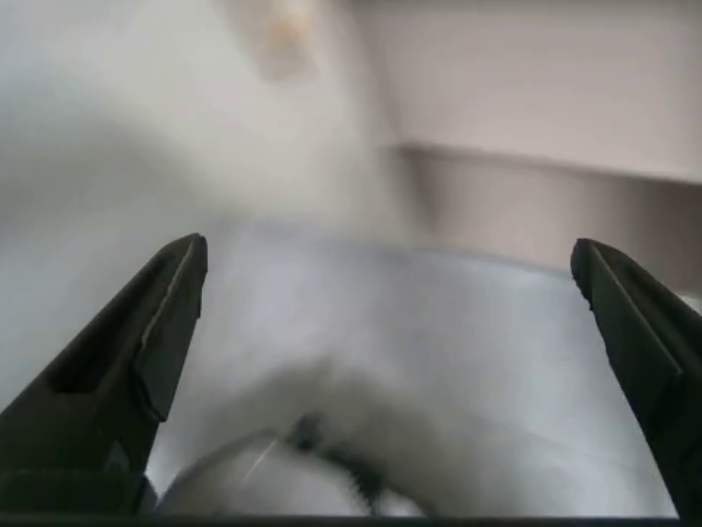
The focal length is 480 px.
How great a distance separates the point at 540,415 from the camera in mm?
767

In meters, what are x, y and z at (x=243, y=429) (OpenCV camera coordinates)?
(-0.206, 0.318, 0.922)

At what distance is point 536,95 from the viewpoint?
50.4 cm

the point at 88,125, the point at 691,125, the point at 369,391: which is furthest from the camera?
the point at 369,391

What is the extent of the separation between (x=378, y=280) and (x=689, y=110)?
56.2cm

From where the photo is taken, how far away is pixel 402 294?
2.920 ft

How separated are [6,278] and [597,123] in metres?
0.734

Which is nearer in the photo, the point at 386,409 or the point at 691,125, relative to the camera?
the point at 691,125

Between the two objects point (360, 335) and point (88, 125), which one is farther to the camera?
point (360, 335)

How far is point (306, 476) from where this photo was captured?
0.603 meters

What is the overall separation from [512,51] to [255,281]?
658mm

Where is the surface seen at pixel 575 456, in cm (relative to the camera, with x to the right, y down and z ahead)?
(34.8, 29.8, 73.7)

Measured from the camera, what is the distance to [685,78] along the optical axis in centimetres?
46.8

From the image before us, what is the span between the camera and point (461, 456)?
79.0 centimetres

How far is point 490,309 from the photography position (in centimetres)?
83.5

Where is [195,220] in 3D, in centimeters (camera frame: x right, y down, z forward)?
(-29.4, -8.1, 91.1)

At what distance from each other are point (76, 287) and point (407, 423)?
57.5 cm

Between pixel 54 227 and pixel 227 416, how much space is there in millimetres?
473

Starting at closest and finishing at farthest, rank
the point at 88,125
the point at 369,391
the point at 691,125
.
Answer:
the point at 691,125, the point at 88,125, the point at 369,391

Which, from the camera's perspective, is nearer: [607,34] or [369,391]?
[607,34]

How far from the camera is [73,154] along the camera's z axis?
62.8 centimetres

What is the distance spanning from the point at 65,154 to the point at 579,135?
61.2 cm

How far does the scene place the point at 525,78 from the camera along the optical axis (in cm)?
50.9
